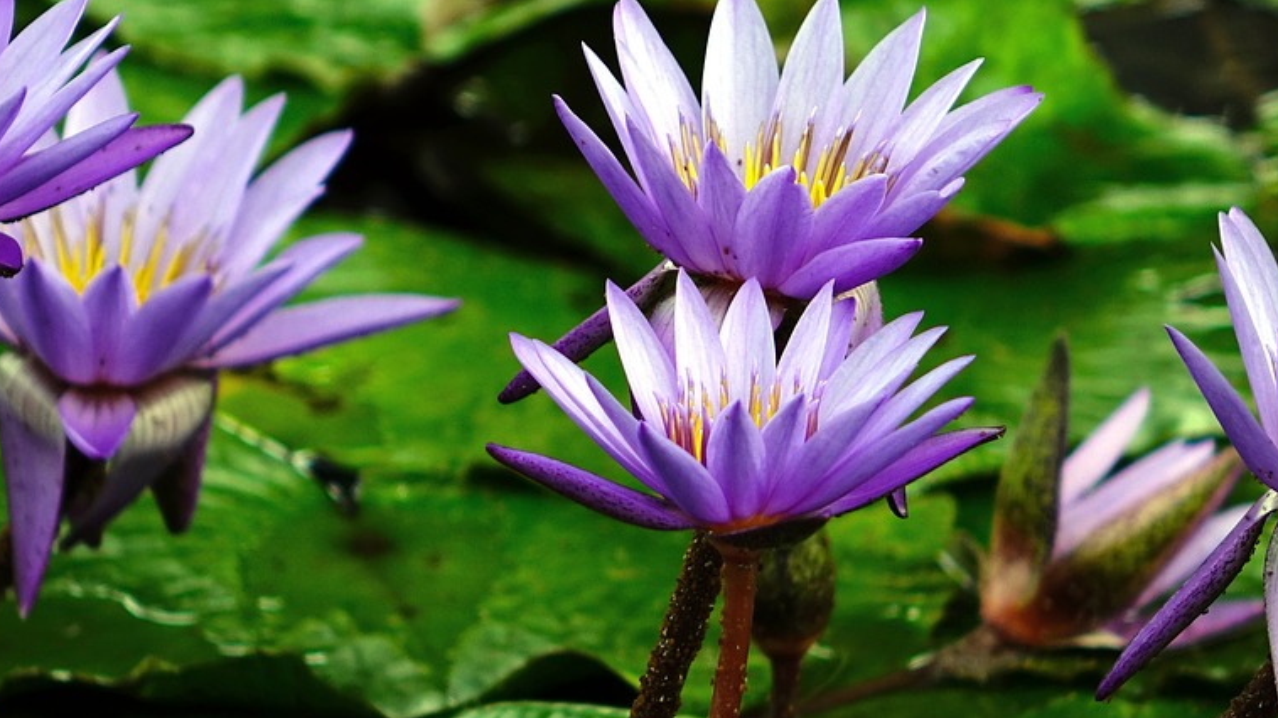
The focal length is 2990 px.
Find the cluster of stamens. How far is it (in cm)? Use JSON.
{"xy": [778, 157], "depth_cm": 70.3}
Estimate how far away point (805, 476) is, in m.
0.62
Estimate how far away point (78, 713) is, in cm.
85.7
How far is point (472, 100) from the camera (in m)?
1.21
